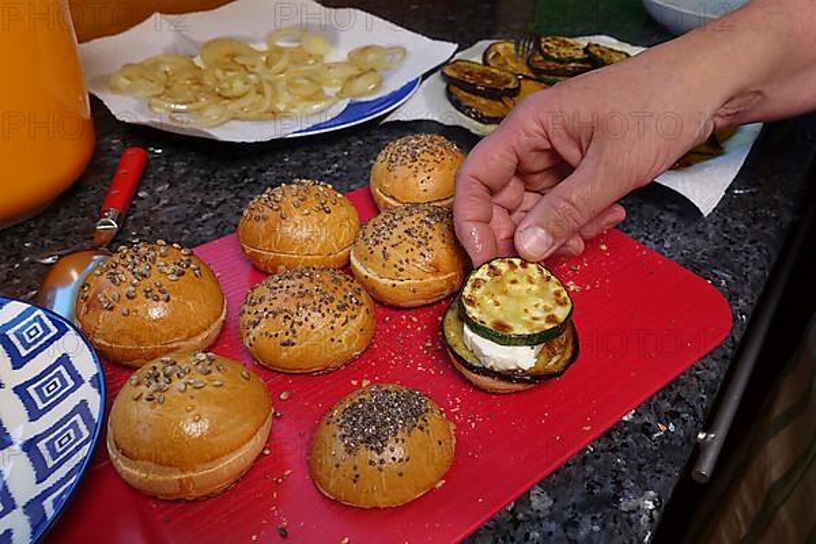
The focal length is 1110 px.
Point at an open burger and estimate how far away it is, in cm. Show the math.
Pixel: (510, 327)
Endpoints: (473, 384), (547, 269)
Size in the image = √((547 - 473)² + (384 - 269)²) = 137 px
Actual size ≈ 6.5 cm
Distance from the camera = focal length × actual size / size in the image = 1110 × 6.5 / 137 = 52.7 cm
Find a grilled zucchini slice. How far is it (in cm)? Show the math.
Pixel: (537, 373)
Endpoints: (445, 340), (571, 362)
Size in the image = √((571 - 445)² + (362 - 340)²) = 128 px
Actual size ≈ 6.2 cm
Distance from the camera = focal length × actual size / size in the image = 1110 × 6.2 / 128 = 53.8 cm
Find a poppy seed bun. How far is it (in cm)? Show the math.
Pixel: (188, 426)
Endpoints: (110, 457), (268, 393)
Size in the image = √((268 - 110)² + (457 - 393)²) = 170 px
Actual size ≈ 7.4 cm
Distance from the camera = focal length × actual size / size in the image = 1110 × 7.4 / 170 = 48.3 cm
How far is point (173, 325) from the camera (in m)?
0.532
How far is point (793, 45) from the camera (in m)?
0.580
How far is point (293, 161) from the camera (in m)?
0.699
